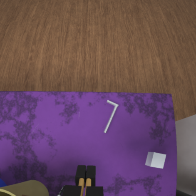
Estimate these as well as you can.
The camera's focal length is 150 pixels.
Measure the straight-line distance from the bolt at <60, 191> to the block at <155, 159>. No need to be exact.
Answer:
Approximately 158 mm
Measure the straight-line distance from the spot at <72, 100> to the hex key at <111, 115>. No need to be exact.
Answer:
Approximately 72 mm
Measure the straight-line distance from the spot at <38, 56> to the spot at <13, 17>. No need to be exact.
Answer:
Approximately 721 mm
